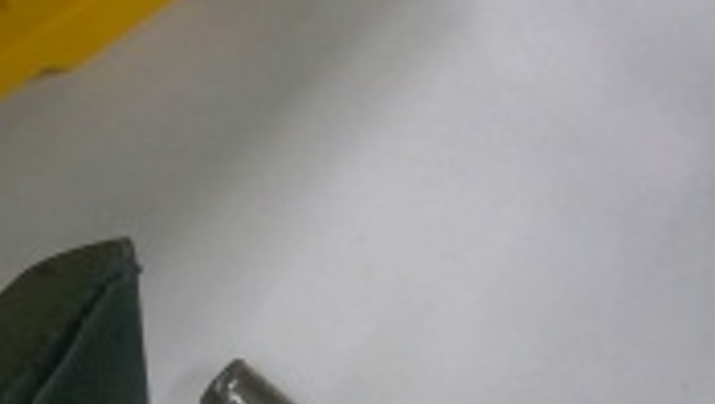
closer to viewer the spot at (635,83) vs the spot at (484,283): spot at (484,283)
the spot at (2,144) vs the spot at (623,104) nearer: spot at (2,144)
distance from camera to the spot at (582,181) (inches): 10.7
